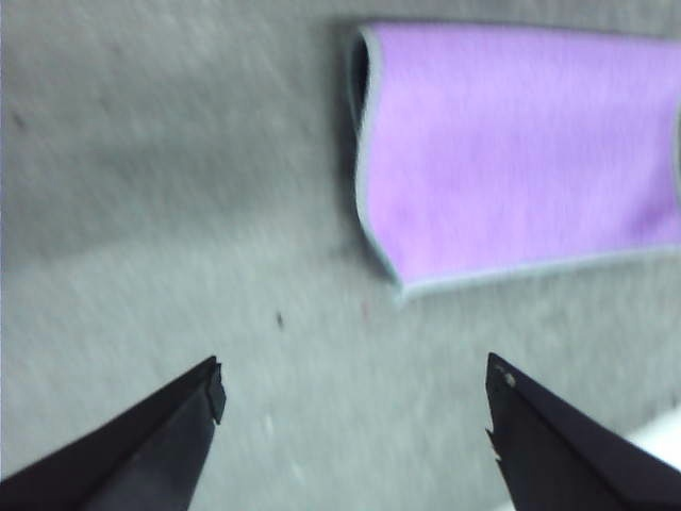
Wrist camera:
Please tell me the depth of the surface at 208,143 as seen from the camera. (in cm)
The surface at 208,143 sits about 20.2 cm away.
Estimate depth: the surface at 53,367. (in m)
That's 0.186 m.
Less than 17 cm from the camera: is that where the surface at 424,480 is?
no
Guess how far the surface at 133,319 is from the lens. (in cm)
It's 19.7 cm away.
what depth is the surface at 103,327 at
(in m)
Roughly 0.193 m.
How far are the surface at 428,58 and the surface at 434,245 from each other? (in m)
That's roughly 0.087 m.
